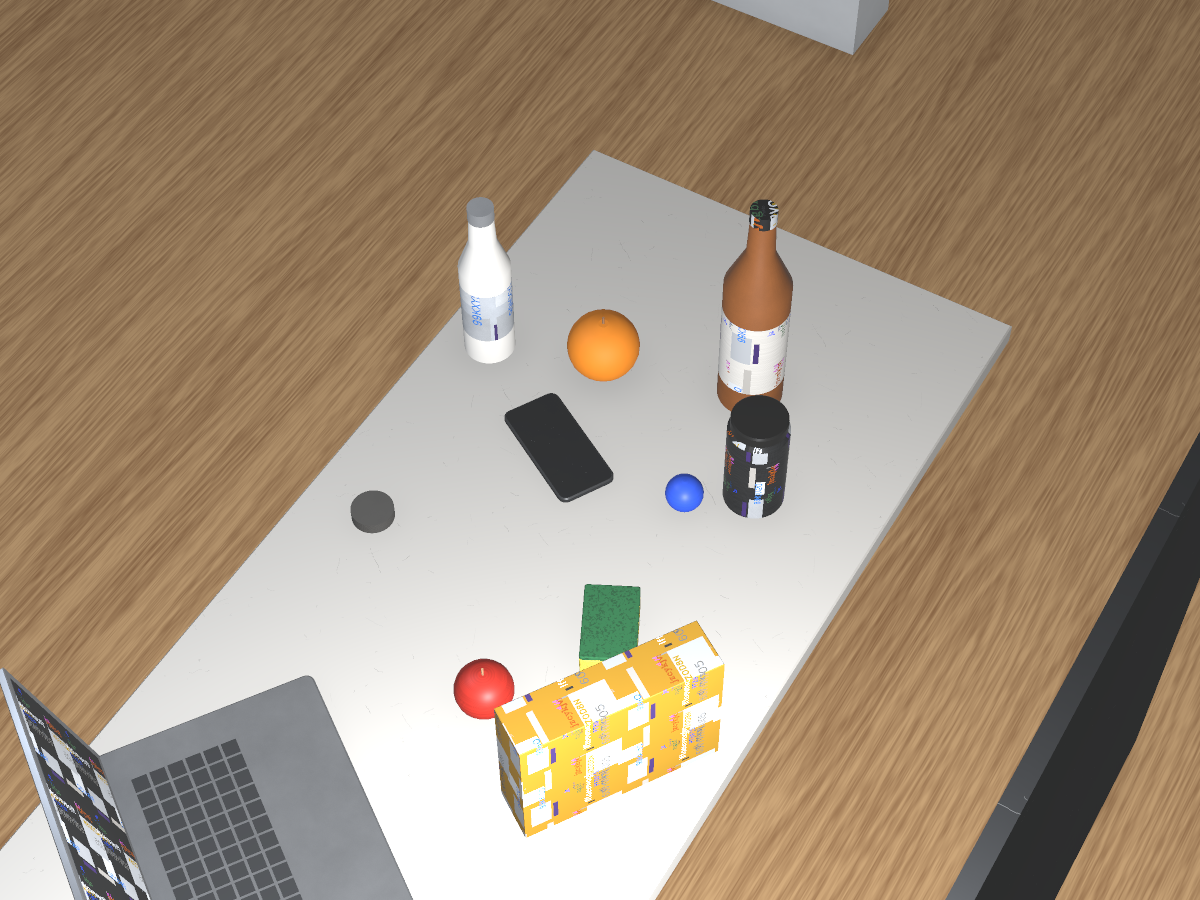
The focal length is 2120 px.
The Euclidean distance from the cap at (372, 511) to the surface at (140, 246) measures 1.42 meters.
The photo places the bottle at (485, 288) at a depth of 2.38 meters.
The Euclidean distance from the jar at (756, 456) to the bottle at (485, 288) measures 0.37 meters.
Of the ball at (684, 492) and the surface at (46, 549), the one with the larger depth is the surface at (46, 549).
The jar at (756, 456) lies at roughly 2.25 meters from the camera.
The segment joining the ball at (684, 492) and the surface at (219, 802) has a length of 0.60 meters.
